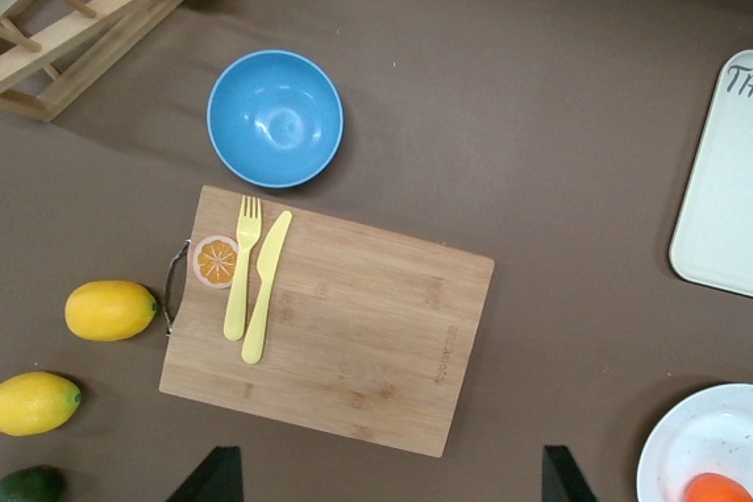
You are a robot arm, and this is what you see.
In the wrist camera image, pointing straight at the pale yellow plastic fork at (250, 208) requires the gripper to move up.
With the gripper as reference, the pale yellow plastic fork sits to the left.
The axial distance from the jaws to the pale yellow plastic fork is 39.2 centimetres.
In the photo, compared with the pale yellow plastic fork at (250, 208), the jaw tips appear lower.
